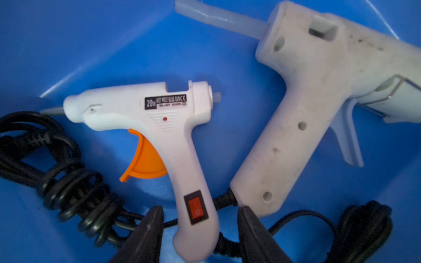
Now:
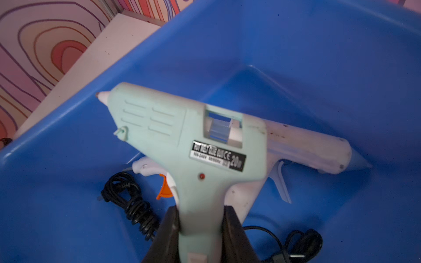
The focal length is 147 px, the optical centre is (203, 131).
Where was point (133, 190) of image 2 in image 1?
[61, 149]
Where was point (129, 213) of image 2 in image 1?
[49, 197]
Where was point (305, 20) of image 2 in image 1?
out of view
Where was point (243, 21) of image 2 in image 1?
out of view
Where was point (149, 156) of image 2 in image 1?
moved
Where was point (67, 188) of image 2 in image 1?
out of view
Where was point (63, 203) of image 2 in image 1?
out of view
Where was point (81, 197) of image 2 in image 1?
out of view
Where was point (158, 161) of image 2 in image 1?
moved
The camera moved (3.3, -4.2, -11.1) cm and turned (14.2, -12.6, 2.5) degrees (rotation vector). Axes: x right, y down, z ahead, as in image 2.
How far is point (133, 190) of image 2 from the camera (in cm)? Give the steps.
Match in image 1: (61, 149)
Lens distortion: small
With the camera's turn undone = (61, 149) rotated by (-14.2, 12.6, -2.5) degrees = (109, 187)
Shift in x = 109 - 133 = -24 px
Pixels from centre = 109 - 203 = -94 px
Depth = (focal length * move right - pixels from centre * move ahead) / shift = (147 * 3.3 - (-94) * (-11.1)) / (-24) = (485.1 - 1043.4) / (-24) = -558.3 / (-24) = 23.3 cm
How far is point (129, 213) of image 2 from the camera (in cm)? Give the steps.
Match in image 1: (49, 197)
Lens distortion: small, but non-square pixels can throw off triangulation
Estimated depth ~ 20.6 cm
